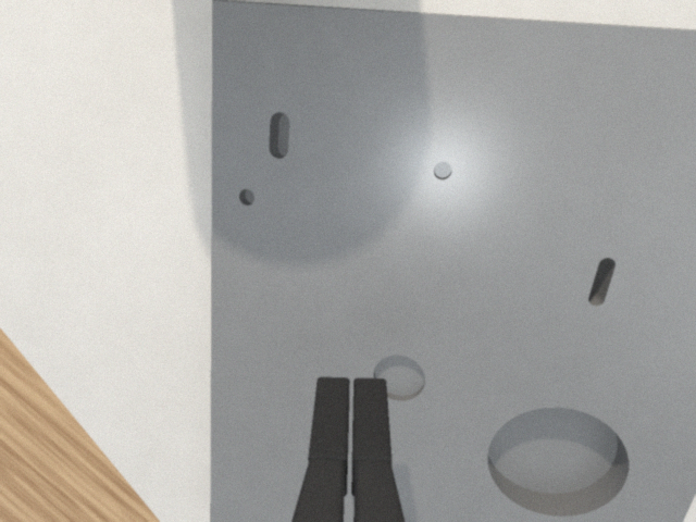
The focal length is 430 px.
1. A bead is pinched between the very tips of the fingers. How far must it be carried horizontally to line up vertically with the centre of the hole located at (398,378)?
0.014 m
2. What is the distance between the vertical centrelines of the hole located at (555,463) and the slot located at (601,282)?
0.066 m
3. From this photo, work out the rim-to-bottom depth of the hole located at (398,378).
0.003 m
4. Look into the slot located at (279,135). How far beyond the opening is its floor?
0.008 m
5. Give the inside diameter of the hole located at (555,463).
0.044 m
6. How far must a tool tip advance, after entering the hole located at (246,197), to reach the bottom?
0.005 m
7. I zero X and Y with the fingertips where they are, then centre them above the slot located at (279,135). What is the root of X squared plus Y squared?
0.078 m
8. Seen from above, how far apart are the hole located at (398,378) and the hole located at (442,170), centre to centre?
0.072 m
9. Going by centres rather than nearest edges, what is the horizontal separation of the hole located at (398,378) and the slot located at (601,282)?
0.070 m
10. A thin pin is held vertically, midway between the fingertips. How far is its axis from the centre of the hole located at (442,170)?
0.067 m
